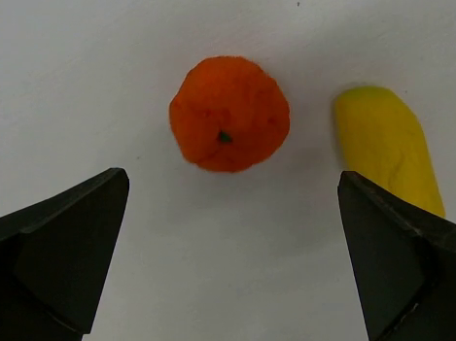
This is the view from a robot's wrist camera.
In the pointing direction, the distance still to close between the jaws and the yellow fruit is 57 millimeters.
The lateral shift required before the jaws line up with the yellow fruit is 85 millimeters right.
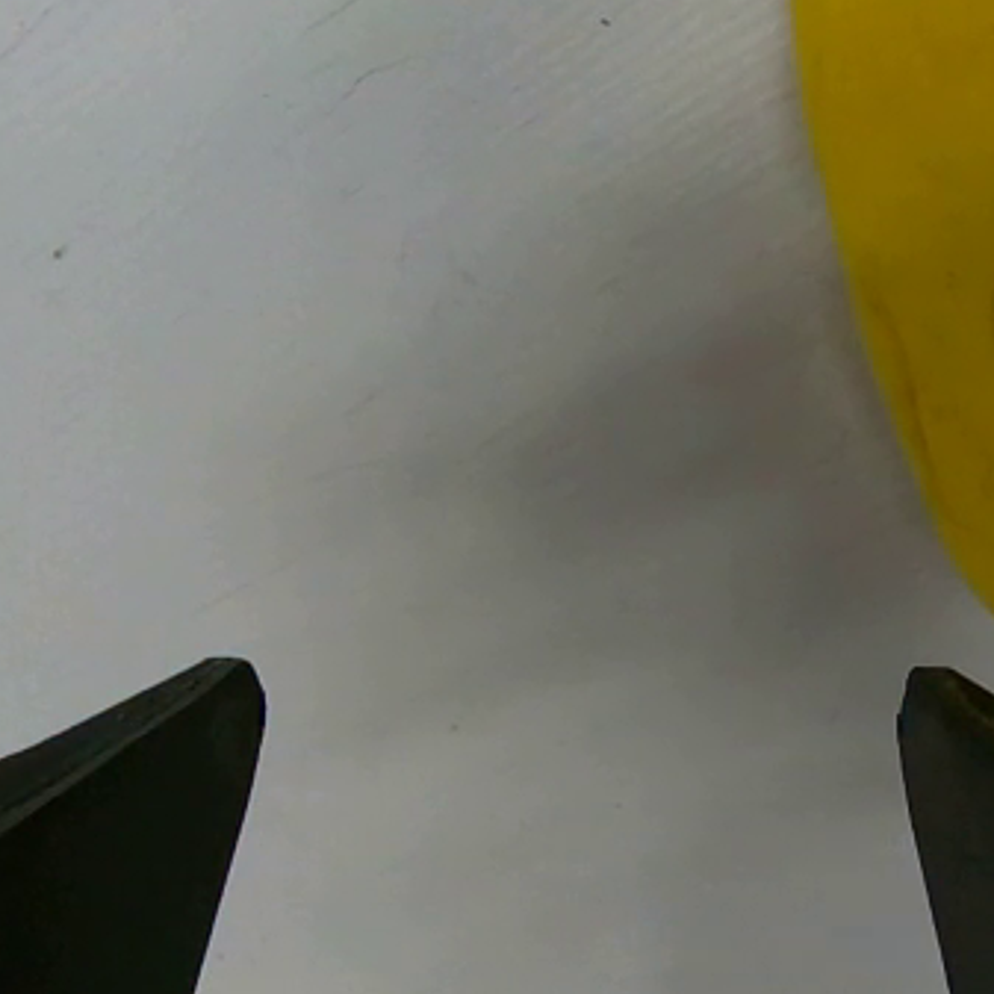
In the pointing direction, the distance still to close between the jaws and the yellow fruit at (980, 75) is 74 millimeters.
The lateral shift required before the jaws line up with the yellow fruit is 56 millimeters right.
